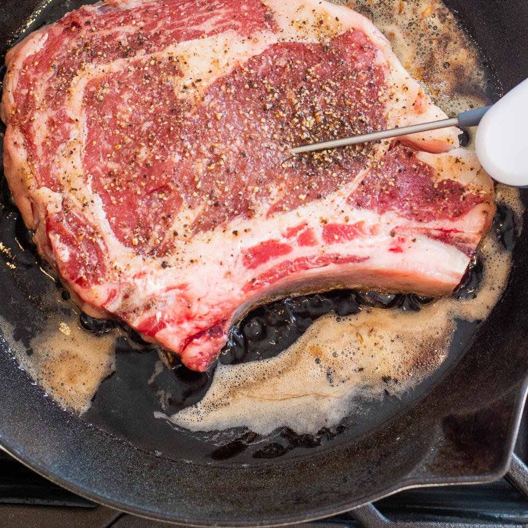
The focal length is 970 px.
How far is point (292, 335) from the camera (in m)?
0.399
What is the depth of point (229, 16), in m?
0.385
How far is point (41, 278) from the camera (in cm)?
40.0
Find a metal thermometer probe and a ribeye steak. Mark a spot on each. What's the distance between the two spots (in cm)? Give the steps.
Metal thermometer probe: pixel (417, 127), depth ≈ 36.3 cm
Ribeye steak: pixel (223, 167), depth ≈ 37.1 cm
Offset in the image plane ≈ 7.5 cm
Depth offset = 37.1 - 36.3 = 0.8 cm
Total distance = √(offset in the image plane² + depth offset²) = √(7.5² + 0.8²) = 7.5 cm
